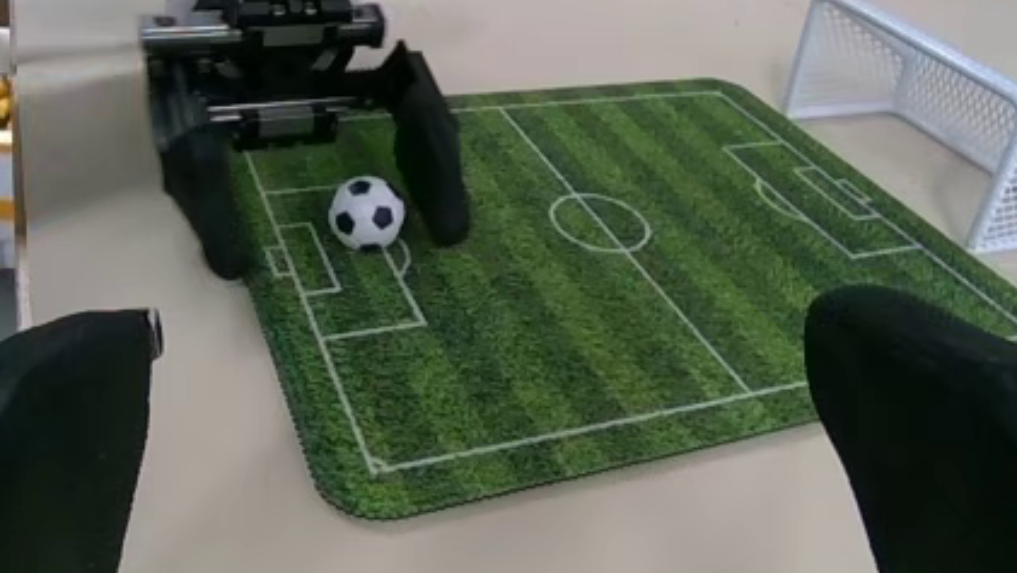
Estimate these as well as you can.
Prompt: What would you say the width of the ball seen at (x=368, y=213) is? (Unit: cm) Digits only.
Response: 2.3

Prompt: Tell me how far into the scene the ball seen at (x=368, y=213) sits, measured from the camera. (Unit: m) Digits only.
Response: 0.285

